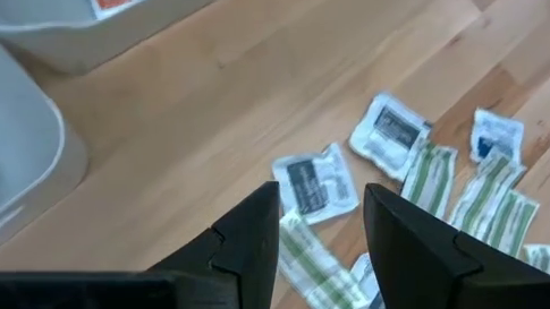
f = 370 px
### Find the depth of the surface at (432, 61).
30.2 centimetres.

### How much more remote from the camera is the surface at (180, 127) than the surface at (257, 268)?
I'd say 17.4 centimetres.

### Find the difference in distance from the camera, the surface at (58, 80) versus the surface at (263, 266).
Depth difference is 15.6 centimetres.

